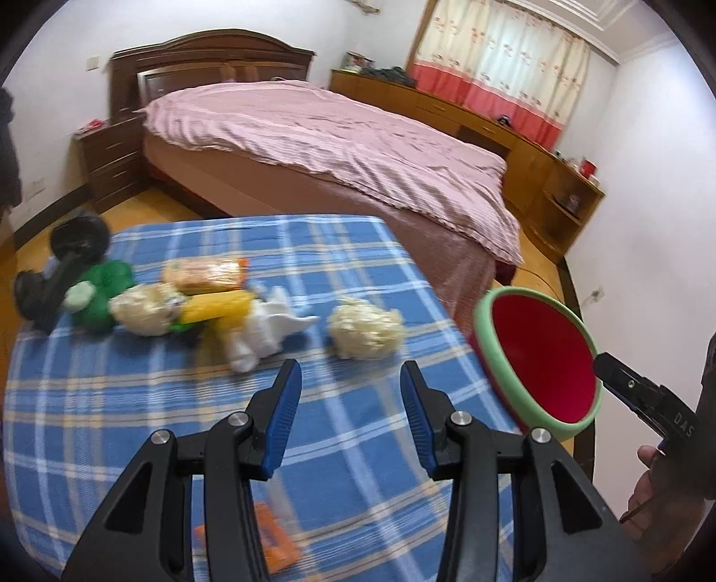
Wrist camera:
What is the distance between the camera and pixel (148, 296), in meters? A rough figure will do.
0.19 m
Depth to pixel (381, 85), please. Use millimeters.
2457 mm
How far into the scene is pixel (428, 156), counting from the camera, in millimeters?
1073 mm
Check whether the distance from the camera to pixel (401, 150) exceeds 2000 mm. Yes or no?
No
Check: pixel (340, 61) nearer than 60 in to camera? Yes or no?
No
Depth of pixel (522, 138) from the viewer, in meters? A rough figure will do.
2.07 m
